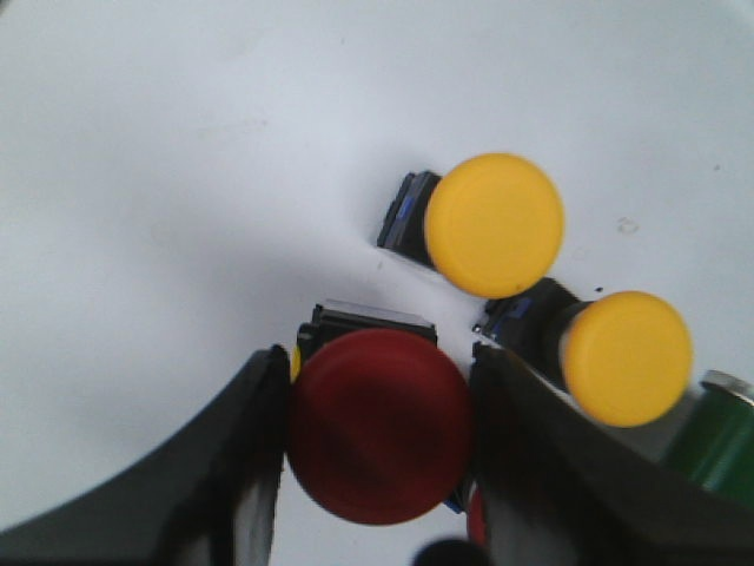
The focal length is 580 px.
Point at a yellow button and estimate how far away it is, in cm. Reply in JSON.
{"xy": [493, 218], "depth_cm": 15.2}
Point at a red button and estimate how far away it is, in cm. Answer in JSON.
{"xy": [381, 430], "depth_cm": 11.2}
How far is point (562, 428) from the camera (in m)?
0.088
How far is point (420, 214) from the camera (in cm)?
18.6
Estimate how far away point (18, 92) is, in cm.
20.0
